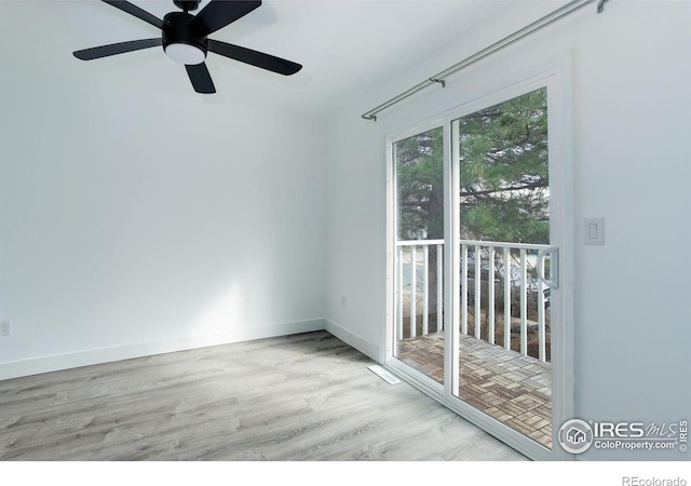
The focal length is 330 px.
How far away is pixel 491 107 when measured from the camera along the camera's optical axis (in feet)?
6.51

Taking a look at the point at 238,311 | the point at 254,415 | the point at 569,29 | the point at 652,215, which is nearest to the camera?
the point at 652,215

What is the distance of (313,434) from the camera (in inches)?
75.5

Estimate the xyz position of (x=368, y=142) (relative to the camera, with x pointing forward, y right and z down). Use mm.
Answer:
(3053, 212, -924)

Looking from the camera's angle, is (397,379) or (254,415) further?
(397,379)

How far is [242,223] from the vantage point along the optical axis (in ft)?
11.5

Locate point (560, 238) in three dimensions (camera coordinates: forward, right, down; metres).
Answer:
(1.58, 1.02, -0.02)

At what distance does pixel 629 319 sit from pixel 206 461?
2060 millimetres

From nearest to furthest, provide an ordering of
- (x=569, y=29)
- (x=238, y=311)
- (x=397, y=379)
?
1. (x=569, y=29)
2. (x=397, y=379)
3. (x=238, y=311)

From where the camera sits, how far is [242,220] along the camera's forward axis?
11.5 ft

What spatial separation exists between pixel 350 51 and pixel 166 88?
1773 millimetres

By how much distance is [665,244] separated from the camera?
4.16 ft

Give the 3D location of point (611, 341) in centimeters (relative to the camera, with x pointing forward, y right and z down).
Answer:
(143, 114, 42)

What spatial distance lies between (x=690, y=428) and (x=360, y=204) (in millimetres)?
2516

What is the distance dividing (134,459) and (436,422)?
168 cm

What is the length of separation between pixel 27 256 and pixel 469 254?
365cm

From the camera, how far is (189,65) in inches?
73.0

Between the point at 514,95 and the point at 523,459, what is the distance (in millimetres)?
1910

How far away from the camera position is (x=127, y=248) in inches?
120

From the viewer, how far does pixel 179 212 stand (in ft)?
10.6

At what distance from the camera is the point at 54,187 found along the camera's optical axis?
2.79 m

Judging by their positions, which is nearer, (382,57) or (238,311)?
(382,57)

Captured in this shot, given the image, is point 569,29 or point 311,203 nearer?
point 569,29
